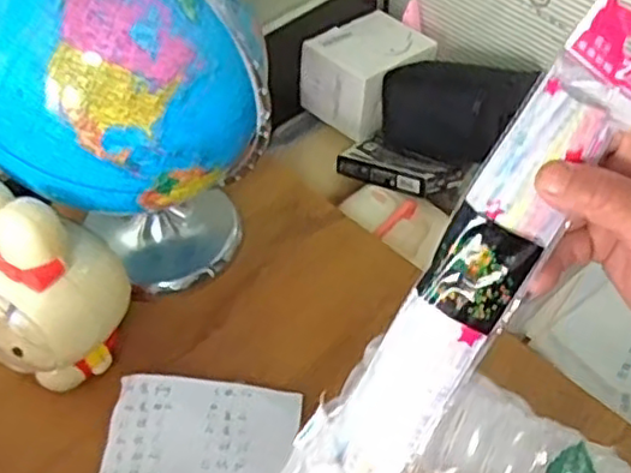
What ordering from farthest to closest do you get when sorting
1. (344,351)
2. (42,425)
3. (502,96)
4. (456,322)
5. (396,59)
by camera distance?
(396,59), (502,96), (344,351), (42,425), (456,322)

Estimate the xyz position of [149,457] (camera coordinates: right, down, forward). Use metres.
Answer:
(-0.128, 0.173, 0.590)

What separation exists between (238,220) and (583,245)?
474mm

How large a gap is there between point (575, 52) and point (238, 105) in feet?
0.96

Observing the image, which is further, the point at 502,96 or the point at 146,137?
the point at 502,96

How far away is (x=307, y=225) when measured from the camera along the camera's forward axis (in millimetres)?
770

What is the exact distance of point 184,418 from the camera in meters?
0.60

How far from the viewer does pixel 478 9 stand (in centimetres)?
95.9

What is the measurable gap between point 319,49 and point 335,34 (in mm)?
48

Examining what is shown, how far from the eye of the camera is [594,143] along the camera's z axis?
31.3 centimetres

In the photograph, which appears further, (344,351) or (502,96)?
(502,96)

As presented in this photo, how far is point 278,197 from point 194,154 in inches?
9.95

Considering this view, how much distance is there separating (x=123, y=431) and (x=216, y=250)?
0.22 meters

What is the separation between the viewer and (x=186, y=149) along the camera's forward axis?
1.761 ft

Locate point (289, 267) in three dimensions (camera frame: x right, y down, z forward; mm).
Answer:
(-25, 31, 743)

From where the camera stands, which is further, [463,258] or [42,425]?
[42,425]

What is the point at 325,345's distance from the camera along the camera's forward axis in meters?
0.68

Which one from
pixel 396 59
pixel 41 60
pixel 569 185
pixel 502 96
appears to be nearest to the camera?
pixel 569 185

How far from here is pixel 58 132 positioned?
0.51 metres

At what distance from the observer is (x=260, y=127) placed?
1.901ft

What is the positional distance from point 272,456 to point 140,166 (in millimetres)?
245

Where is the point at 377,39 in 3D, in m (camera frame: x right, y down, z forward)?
(0.083, -0.258, 0.982)

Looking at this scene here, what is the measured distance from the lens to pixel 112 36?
0.49m
